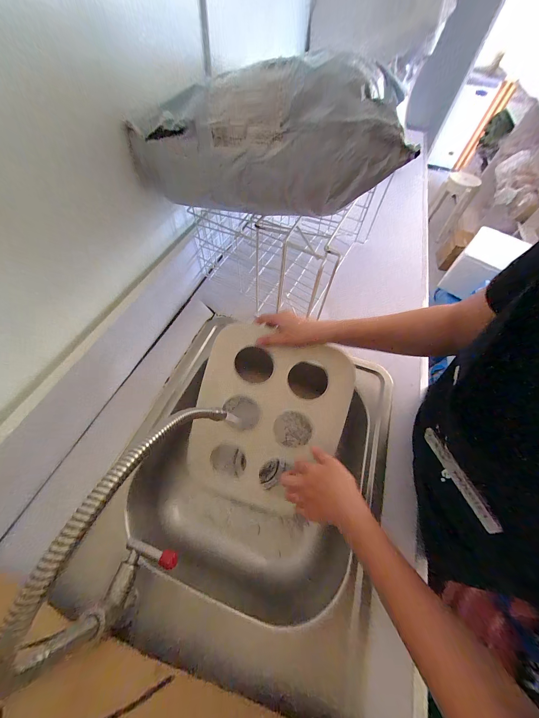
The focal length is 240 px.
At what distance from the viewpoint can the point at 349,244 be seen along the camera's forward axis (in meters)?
0.74

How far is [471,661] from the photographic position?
21.3cm

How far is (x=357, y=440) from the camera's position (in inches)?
17.03

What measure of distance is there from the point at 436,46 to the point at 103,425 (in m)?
1.55

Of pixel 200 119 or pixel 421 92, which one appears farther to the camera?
pixel 421 92

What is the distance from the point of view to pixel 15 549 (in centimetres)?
31.8

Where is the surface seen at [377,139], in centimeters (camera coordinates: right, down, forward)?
(11.8, -23.9, 25.7)

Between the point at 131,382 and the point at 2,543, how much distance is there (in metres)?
0.26

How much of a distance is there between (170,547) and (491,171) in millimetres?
3043

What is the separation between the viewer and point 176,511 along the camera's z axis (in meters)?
0.44

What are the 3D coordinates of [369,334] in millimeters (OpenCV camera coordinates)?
(164, -40, 390)

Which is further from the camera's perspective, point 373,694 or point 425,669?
point 373,694

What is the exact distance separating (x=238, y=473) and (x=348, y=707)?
0.33 m

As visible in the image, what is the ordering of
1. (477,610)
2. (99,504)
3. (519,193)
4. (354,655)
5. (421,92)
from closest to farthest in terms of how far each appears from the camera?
(99,504)
(477,610)
(354,655)
(421,92)
(519,193)

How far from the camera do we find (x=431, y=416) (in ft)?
1.27

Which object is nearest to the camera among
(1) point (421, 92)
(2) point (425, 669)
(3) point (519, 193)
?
(2) point (425, 669)

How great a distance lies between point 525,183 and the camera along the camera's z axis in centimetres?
152.3

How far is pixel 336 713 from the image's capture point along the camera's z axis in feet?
0.85

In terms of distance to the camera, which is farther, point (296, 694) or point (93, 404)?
point (93, 404)

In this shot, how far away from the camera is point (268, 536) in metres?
0.46

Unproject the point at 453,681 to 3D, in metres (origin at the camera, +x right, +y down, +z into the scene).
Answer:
(0.161, 0.282, 0.207)

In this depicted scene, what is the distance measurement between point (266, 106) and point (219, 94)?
0.191 ft

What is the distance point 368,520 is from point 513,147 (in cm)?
281.4
